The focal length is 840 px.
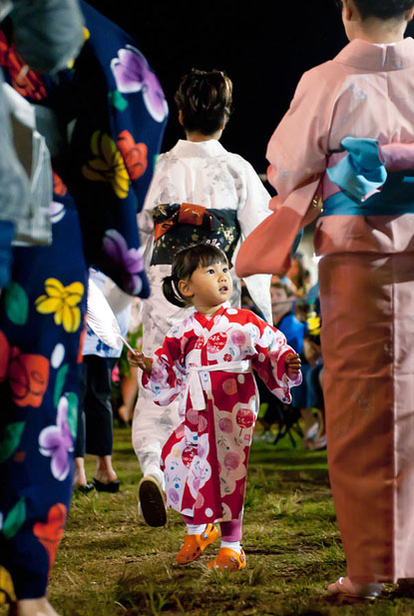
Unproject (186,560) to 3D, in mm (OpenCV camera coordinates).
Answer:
(-73, 877, 2936)

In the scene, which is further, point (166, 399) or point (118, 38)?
point (166, 399)

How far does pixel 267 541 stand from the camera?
3295mm

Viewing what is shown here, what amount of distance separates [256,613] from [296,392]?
457 centimetres

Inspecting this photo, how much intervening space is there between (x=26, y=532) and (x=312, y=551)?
1588mm

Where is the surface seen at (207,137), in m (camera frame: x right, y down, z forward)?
(0.00, -0.79, 3.90)

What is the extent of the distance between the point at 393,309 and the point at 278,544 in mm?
1270

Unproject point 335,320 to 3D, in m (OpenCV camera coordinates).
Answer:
(0.37, 0.04, 2.43)

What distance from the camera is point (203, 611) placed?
2295mm

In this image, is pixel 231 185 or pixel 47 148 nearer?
pixel 47 148

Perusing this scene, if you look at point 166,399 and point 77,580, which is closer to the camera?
point 77,580

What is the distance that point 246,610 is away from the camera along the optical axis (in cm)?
229

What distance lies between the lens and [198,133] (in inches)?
153

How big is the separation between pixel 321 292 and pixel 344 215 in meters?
0.24

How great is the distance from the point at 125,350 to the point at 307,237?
5.80 m

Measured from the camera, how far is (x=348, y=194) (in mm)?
2324

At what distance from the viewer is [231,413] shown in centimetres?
300

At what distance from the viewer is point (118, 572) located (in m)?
2.82

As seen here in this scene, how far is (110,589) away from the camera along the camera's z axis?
8.29ft

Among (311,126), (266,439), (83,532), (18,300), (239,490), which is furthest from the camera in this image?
(266,439)

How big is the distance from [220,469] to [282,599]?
64 centimetres

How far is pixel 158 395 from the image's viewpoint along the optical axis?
3211 mm

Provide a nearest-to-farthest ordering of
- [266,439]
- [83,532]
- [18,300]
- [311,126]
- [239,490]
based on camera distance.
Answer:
[18,300] < [311,126] < [239,490] < [83,532] < [266,439]
